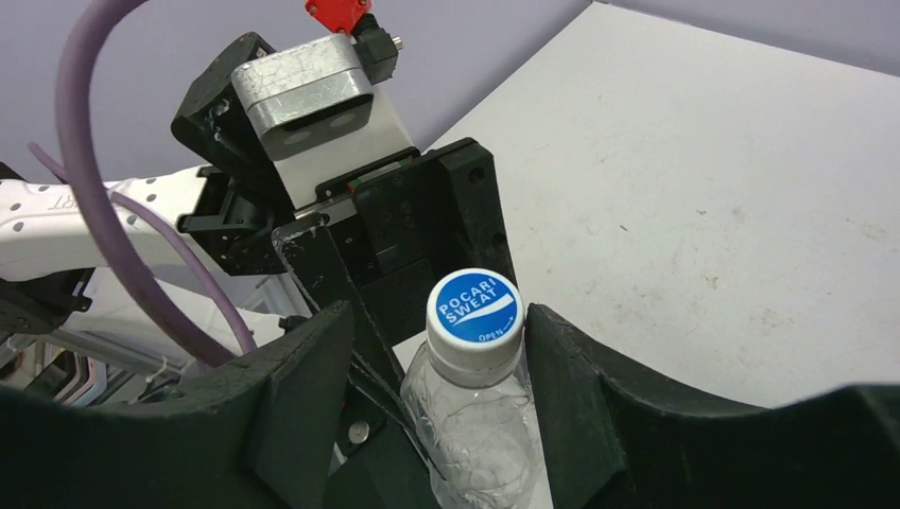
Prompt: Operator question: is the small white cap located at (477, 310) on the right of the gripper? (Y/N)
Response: Y

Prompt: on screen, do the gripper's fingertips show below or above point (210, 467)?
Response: above

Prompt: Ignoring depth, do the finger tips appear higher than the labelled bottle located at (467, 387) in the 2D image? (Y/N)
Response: Y

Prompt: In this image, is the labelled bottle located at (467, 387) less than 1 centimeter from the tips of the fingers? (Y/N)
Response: N

